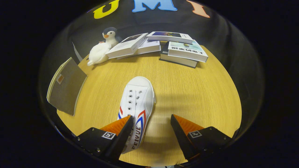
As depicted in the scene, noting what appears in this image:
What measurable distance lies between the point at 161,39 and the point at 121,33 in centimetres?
43.4

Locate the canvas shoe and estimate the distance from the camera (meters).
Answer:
[137, 102], 0.171 meters

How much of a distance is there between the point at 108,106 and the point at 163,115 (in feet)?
0.574

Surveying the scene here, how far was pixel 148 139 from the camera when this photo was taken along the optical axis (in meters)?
0.154

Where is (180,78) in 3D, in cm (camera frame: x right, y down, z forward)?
(9.8, -3.1, 24.8)

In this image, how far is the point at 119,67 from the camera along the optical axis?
0.319 meters

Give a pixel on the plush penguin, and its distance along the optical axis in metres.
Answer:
(104,46), 0.304 metres

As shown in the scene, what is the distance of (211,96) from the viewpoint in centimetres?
19.5

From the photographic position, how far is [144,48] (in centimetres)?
29.6

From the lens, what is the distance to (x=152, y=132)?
16.3cm

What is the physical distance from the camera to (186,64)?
28.5cm

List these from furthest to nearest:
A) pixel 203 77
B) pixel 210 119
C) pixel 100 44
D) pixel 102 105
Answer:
1. pixel 100 44
2. pixel 203 77
3. pixel 102 105
4. pixel 210 119

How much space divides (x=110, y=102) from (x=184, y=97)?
0.769 feet

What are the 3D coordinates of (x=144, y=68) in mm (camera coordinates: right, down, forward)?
(-28, -83, 295)

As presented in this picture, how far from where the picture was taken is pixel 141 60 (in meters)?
0.329

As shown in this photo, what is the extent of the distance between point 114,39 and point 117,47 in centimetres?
13.2

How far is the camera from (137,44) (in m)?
0.294

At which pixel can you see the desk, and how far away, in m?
(187, 93), 0.214 m

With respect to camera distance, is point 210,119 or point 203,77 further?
point 203,77

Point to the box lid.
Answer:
[65, 89]

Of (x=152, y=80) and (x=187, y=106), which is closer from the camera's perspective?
(x=187, y=106)
